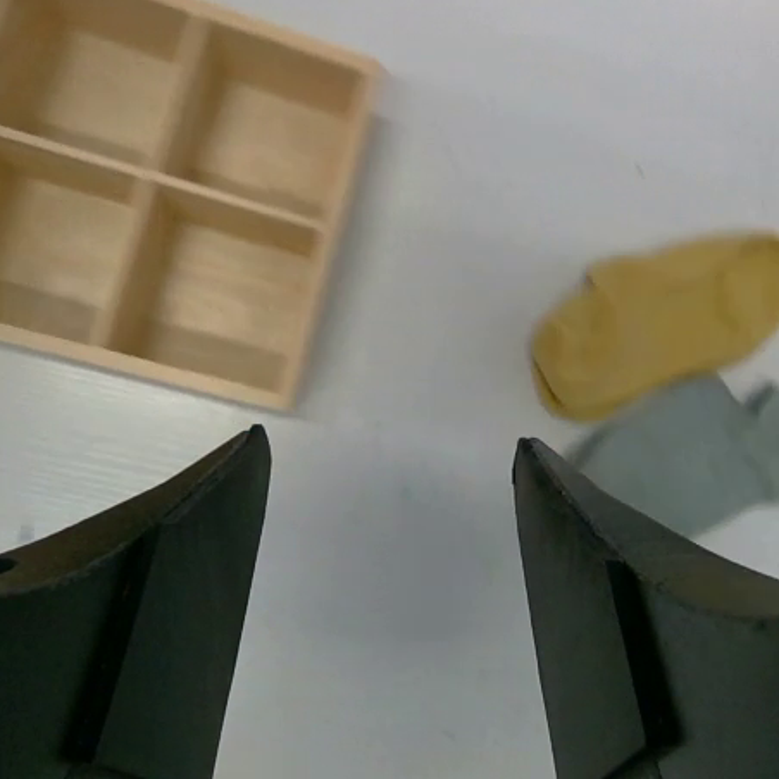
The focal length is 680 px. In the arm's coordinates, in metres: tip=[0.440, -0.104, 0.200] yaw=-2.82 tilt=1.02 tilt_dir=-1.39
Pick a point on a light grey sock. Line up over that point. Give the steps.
Light grey sock: pixel (690, 455)
Going straight down, the gripper lands at: (319, 451)
Gap right in the image ≈ 0.194 m
Gap up in the image ≈ 0.001 m
Image right, in the arm's axes = (cos(yaw), sin(yaw)) = (cos(-2.82), sin(-2.82)) = (-0.949, -0.316)
Image up, in the arm's axes = (-sin(yaw), cos(yaw)) = (0.316, -0.949)
Move = gap right × image right + gap up × image up = 0.194 × (-0.949, -0.316) + 0.001 × (0.316, -0.949) = (-0.184, -0.062) m
Target = tip + move = (0.440, -0.104) + (-0.184, -0.062) = (0.256, -0.166) m
Length of the move = √((-0.184)² + (-0.062)²) = 0.194 m
Lined up before moving (within 0.02 m)? 0.194 ≥ 0.02, so no
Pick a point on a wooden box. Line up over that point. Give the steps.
Wooden box: pixel (47, 159)
Going straight down, the gripper lands at: (319, 451)
Gap right in the image ≈ -0.122 m
Gap up in the image ≈ 0.122 m
Image right, in the arm's axes = (cos(yaw), sin(yaw)) = (cos(-2.82), sin(-2.82)) = (-0.949, -0.316)
Image up, in the arm's axes = (-sin(yaw), cos(yaw)) = (0.316, -0.949)
Move = gap right × image right + gap up × image up = -0.122 × (-0.949, -0.316) + 0.122 × (0.316, -0.949) = (0.154, -0.077) m
Target = tip + move = (0.440, -0.104) + (0.154, -0.077) = (0.594, -0.181) m
Length of the move = √(0.154² + (-0.077)²) = 0.172 m
Lined up before moving (within 0.02 m)? 0.172 ≥ 0.02, so no
